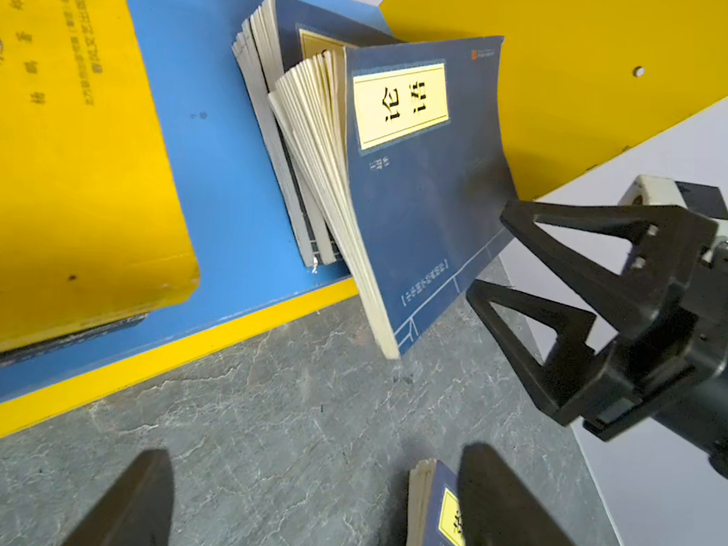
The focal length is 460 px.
Q1. distance left right from fingers to the book at <388, 119>? In cm, please. Digits only. Positive means right.
A1. 4.2

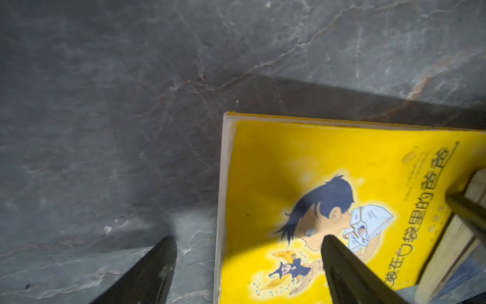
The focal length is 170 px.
Q2. distance left right from fingers to the yellow book at <314, 178>? In cm, please. Digits only. Count right as positive.
A2. 3.5

